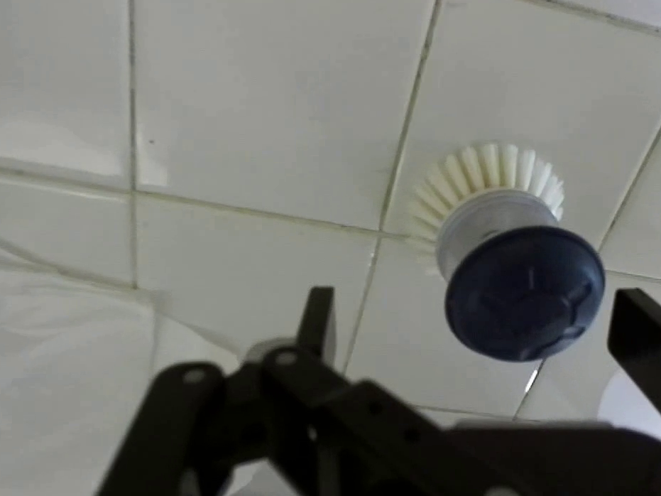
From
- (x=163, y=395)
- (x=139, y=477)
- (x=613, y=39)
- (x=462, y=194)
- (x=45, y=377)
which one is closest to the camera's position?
(x=139, y=477)

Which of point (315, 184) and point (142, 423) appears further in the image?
point (315, 184)

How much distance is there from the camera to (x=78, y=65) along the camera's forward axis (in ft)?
0.689

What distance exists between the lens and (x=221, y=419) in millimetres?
110

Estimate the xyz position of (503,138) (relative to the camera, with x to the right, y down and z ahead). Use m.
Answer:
(0.075, -0.048, 0.221)

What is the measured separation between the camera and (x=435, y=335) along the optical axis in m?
0.280

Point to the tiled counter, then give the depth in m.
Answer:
[255, 97], 0.214 m

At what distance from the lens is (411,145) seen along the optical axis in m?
0.224

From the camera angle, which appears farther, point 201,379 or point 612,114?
point 612,114

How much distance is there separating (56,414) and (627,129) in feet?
0.972

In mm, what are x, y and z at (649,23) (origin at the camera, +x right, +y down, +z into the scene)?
(125, -88, 194)

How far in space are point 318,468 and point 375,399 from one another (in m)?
0.019

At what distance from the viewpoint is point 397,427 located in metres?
0.086

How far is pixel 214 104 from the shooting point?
21.7cm

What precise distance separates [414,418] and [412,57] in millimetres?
157

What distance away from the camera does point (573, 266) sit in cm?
17.0

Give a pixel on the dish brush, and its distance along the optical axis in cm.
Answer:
(511,258), 16.6 cm

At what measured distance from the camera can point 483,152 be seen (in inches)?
8.83

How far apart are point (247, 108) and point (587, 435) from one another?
6.89 inches
